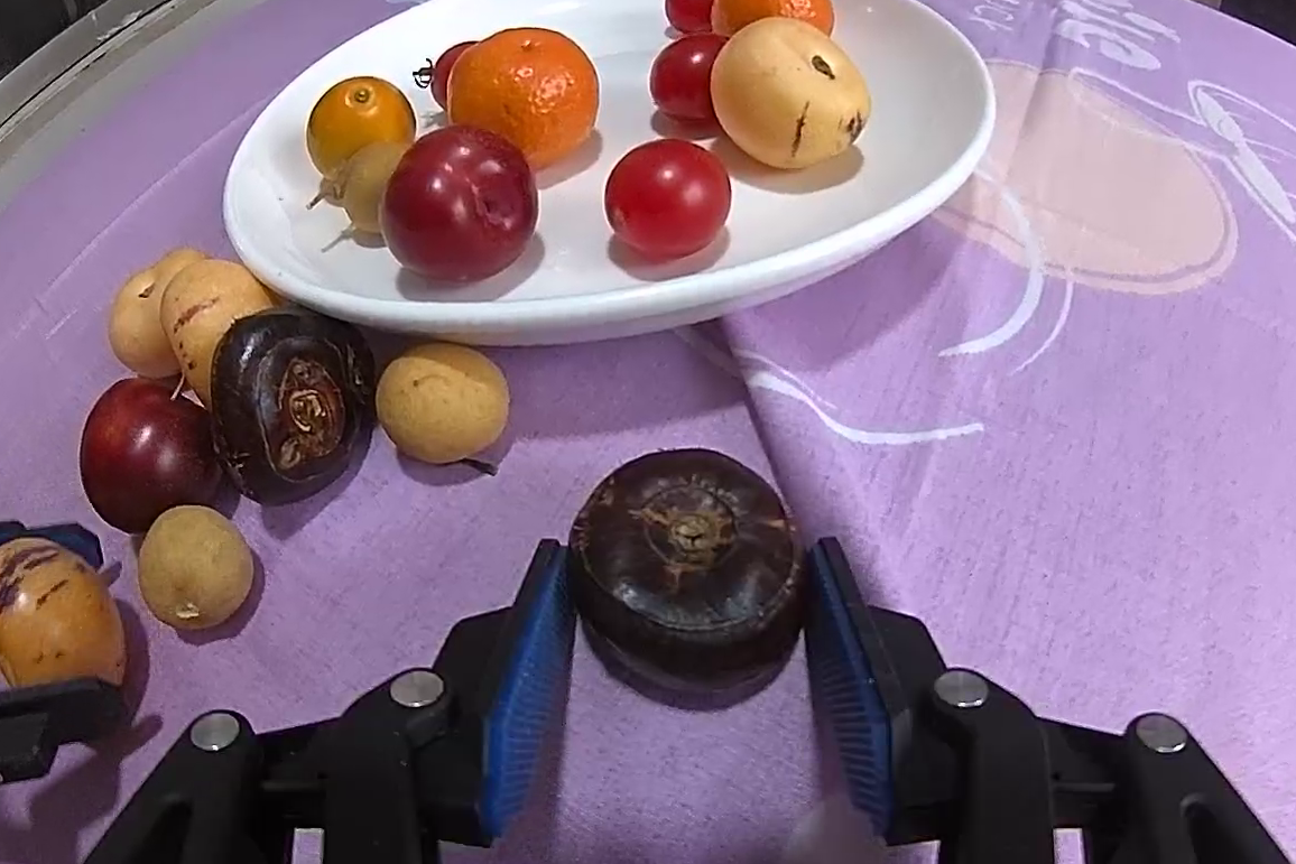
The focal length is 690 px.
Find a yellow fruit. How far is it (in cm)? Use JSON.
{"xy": [793, 99], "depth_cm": 17.4}
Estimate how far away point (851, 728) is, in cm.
8.5
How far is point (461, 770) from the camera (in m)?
0.067
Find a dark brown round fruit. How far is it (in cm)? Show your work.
Pixel: (686, 554)
Endpoints: (572, 569), (802, 569)
Span in pixels = 802 - 572 = 230 px
Real span ≈ 3.8 cm
Distance = focal length · real span / span in pixels = 690 · 3.8 / 230 = 11.4 cm
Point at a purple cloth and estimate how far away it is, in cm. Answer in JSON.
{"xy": [1178, 423], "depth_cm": 14.5}
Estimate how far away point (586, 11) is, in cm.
29.0
